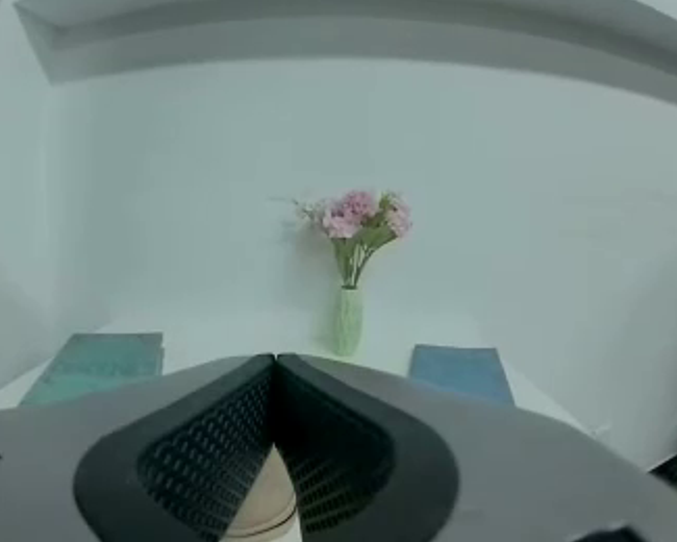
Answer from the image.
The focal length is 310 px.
Question: Distance of the spot at (x=446, y=378) from the lens (mm)? A rough figure will do.
Answer: 475 mm.

Question: How far from the camera would you say the spot at (x=328, y=46) is (mm)? A rough figure will do.
Answer: 509 mm.

Question: is the camera less than 400 mm away from the spot at (x=255, y=313)
Answer: No.

Question: Need the closer of the spot at (x=182, y=88) and the spot at (x=319, y=474) to the camera.
Answer: The spot at (x=319, y=474).

Question: From the camera, how far is the spot at (x=51, y=151) (mm)? A rough figure will do.
Answer: 496 mm.

Question: Is the spot at (x=7, y=349) less than 200 mm away from where the picture was taken?
Answer: No.

Question: How far does the spot at (x=7, y=349) sit from the spot at (x=328, y=46) (mm)? A rough figure will do.
Answer: 918 mm.

